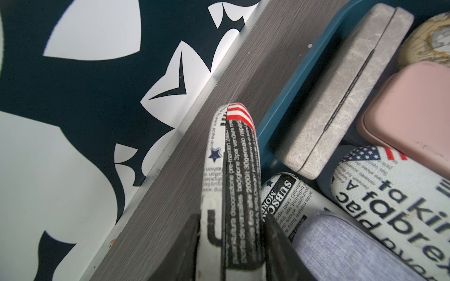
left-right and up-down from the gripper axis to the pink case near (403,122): 5.2 inches right, 1.7 inches up.
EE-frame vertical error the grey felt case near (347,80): 2.6 inches up.
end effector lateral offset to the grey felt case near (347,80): 3.9 inches right.
